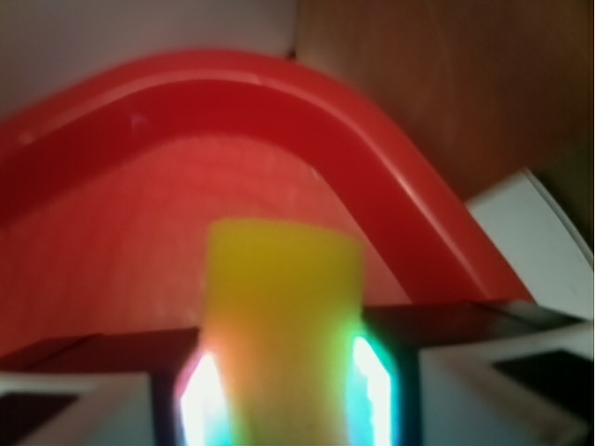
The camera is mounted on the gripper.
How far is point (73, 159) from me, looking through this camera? About 9 centimeters.
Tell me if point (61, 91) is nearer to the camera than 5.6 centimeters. No.
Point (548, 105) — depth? About 5 centimeters.
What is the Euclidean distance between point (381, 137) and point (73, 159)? About 9 centimeters.
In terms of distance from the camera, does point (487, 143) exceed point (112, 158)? No.
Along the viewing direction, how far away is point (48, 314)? About 8 centimeters.
